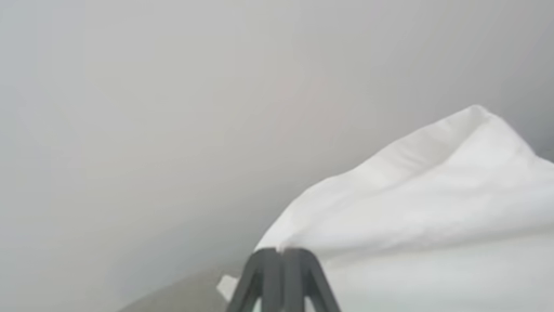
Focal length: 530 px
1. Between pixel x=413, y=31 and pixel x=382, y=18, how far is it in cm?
3.6 centimeters
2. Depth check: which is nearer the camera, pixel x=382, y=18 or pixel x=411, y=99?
Pixel x=382, y=18
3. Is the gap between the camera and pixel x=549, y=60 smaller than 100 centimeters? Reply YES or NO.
YES
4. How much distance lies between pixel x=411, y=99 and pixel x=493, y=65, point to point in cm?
8.8 centimeters
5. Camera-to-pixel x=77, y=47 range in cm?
46.4 centimeters
